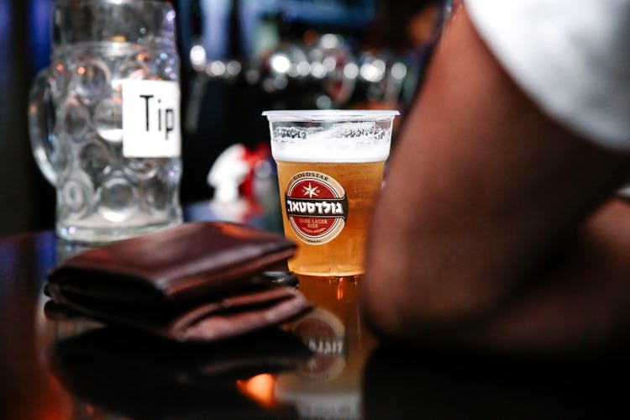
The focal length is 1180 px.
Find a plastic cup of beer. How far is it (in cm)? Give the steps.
Location: (328, 182)
Edge pixels: (325, 275), (332, 110)
Span in pixels = √((332 - 325)² + (275 - 110)²) = 165 px
Actual span ≈ 10.7 cm
Depth = focal length × actual span / span in pixels = 1180 × 10.7 / 165 = 76.5 cm
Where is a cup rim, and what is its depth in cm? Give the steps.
Location: (329, 114)
Edge pixels: (262, 114), (398, 114)
Span in pixels = 398 - 262 = 136 px
Actual span ≈ 8.9 cm
Depth = focal length × actual span / span in pixels = 1180 × 8.9 / 136 = 77.2 cm
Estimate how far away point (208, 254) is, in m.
0.63
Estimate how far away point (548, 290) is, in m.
0.59
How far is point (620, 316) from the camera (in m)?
0.59
